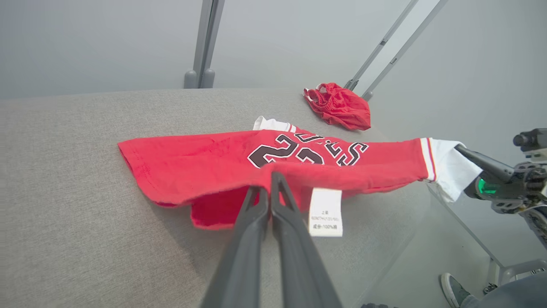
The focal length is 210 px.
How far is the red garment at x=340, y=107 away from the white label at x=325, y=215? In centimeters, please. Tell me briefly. It's about 48.7 centimetres.
